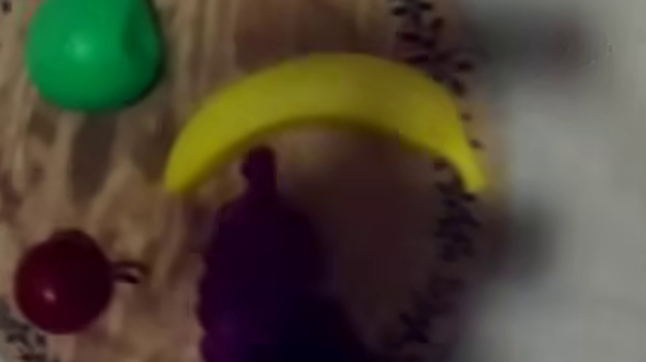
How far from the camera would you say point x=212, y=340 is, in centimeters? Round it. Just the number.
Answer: 30
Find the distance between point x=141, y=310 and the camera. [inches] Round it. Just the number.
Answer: 14
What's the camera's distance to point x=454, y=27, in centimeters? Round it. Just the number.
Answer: 33
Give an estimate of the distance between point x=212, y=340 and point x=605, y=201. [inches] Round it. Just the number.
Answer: 8
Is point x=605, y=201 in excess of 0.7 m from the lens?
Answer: no
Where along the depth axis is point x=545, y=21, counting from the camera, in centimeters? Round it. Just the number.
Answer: 34
